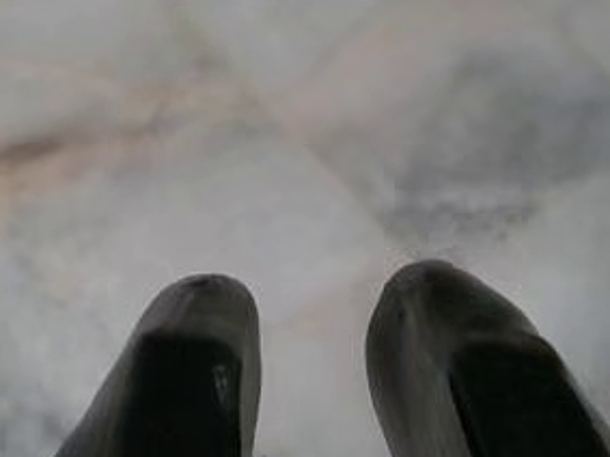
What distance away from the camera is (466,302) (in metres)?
0.09

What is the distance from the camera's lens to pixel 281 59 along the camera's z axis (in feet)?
2.59

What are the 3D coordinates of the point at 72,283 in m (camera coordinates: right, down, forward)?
(-0.191, 0.045, 0.702)

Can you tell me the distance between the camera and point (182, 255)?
28.29 inches

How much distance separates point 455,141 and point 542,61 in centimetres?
12.0

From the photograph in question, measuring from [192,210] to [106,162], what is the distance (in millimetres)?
86

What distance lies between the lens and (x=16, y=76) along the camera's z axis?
2.496 feet

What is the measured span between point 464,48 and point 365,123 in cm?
12.4

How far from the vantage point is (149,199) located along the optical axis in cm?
73.1

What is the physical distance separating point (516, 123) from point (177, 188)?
0.31 metres

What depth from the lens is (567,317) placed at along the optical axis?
0.75m

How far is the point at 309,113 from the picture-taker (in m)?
0.78

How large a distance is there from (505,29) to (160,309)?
0.78 m

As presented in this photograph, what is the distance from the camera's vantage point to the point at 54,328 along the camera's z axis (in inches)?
27.19

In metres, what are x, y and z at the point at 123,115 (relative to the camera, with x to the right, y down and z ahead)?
(-0.158, -0.098, 0.754)

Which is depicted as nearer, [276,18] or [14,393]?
[14,393]

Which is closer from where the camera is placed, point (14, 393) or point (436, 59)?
point (14, 393)

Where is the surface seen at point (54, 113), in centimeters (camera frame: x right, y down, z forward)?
(-21.8, -10.0, 75.0)

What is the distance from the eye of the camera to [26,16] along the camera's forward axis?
78.1 centimetres

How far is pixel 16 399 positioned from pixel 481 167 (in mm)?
441

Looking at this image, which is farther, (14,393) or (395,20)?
(395,20)
